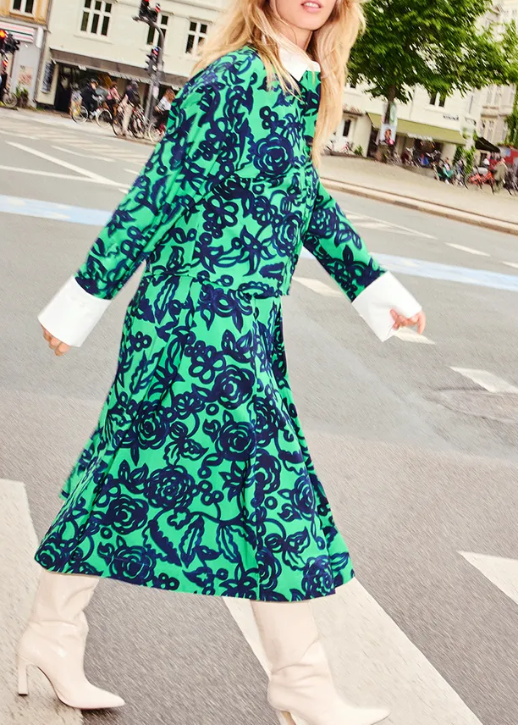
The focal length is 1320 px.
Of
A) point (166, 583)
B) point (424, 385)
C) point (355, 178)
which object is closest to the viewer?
point (166, 583)

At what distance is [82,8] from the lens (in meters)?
61.1

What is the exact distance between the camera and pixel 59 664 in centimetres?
316

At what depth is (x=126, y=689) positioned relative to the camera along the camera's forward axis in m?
3.35

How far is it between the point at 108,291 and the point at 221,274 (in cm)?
30

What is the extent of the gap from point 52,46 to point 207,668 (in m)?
59.9

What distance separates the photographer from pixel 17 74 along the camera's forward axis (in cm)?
6022

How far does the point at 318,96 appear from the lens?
3.18m

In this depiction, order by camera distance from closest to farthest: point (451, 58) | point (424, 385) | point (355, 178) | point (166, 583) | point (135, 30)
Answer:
point (166, 583)
point (424, 385)
point (355, 178)
point (451, 58)
point (135, 30)

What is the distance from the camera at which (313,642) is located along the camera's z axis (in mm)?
3122

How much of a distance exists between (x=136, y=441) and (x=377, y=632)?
4.40 feet

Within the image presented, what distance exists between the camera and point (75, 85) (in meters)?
61.8

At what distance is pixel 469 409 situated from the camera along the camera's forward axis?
7.87 metres

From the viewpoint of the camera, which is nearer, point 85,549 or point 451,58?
point 85,549

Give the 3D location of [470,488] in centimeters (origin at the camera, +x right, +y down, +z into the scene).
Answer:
(96, 57, 604)

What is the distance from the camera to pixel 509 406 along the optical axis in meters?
8.11

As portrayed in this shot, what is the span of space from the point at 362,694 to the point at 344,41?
5.57 feet

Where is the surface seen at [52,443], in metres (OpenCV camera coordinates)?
(-0.89, 0.35, 5.68)

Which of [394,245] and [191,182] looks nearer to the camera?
[191,182]

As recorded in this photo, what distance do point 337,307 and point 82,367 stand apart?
407 cm

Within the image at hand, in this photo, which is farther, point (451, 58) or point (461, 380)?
point (451, 58)

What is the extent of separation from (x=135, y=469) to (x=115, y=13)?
2402 inches

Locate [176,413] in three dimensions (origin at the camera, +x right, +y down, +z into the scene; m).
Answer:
(-0.19, 0.12, 3.01)
